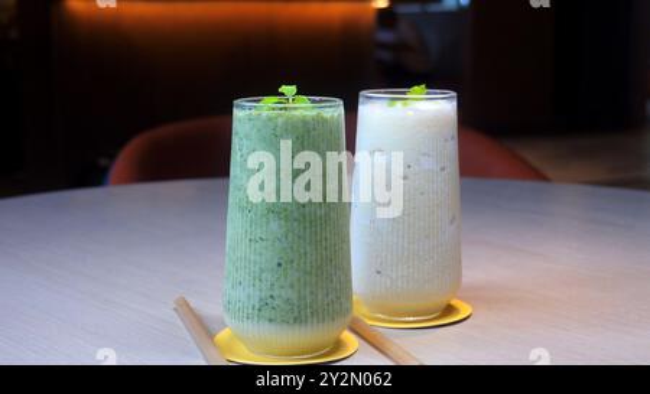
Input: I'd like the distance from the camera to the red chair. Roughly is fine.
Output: 197 cm, roughly.
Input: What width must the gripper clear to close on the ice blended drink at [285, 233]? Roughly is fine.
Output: My estimate is 7 cm.
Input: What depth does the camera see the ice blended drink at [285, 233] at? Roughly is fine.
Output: It's 85 cm away.
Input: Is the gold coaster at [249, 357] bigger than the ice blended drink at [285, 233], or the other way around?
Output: the ice blended drink
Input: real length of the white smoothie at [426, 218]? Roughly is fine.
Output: close to 14 cm
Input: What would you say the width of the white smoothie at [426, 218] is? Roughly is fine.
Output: Something like 7 cm.
